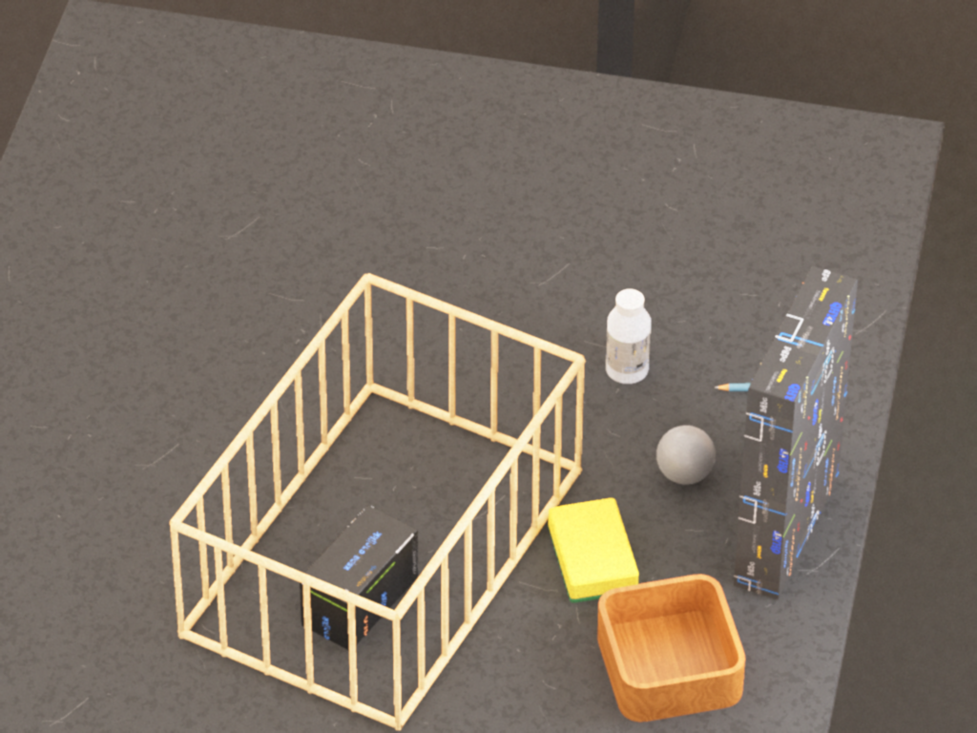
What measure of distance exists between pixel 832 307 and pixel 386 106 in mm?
849

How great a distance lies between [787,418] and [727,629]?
0.828 ft

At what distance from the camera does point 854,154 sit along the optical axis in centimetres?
478.8

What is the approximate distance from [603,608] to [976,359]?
5.588 feet

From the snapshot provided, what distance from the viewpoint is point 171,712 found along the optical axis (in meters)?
4.201

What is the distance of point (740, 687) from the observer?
4203mm

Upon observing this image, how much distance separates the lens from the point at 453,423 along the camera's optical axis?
14.692ft

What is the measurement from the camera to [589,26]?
630.3 centimetres

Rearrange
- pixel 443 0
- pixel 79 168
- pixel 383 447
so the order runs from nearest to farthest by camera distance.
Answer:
pixel 383 447, pixel 79 168, pixel 443 0

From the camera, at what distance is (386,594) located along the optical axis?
4276 millimetres

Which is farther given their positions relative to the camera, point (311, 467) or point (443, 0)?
point (443, 0)

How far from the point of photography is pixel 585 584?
4.288 metres

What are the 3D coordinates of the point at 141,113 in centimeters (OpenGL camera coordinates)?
(-41.1, 30.0, -483.2)

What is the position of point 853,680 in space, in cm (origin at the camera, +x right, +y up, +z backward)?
(48.3, -41.6, -540.0)

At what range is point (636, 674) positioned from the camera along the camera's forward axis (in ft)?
13.896

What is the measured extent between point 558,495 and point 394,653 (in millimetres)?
371

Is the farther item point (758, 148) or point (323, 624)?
point (758, 148)
